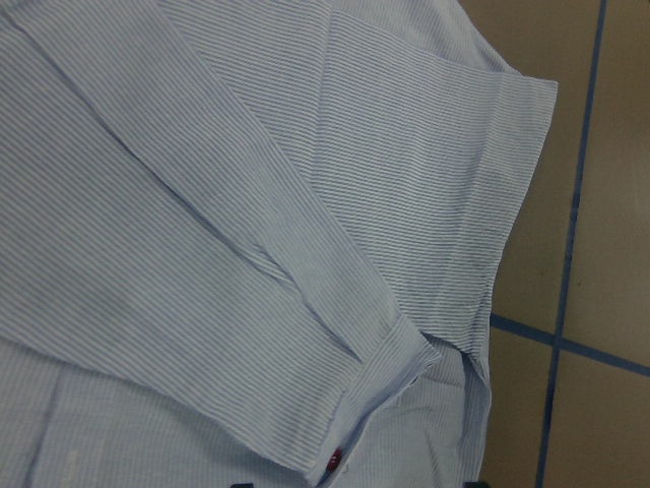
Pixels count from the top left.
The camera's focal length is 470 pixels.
### Say the depth of the surface at 399,79. Give it in cm.
33.2

### What's the depth of the surface at 529,395 in this frame in cm?
39.2

### The surface at 421,258 — depth in cm?
33.0

### How far apart, point to point, are the surface at 529,395 and the surface at 421,258 in cm?
16.6

### Does the camera see the surface at 165,60 from a shorter distance than the surface at 47,446?
nope

### Going by depth from the camera, is the surface at 160,366 the nearer one relative to the surface at 474,139?
yep

### How long would a straight line from the surface at 160,366 to the surface at 399,79 be in cm?
24.2

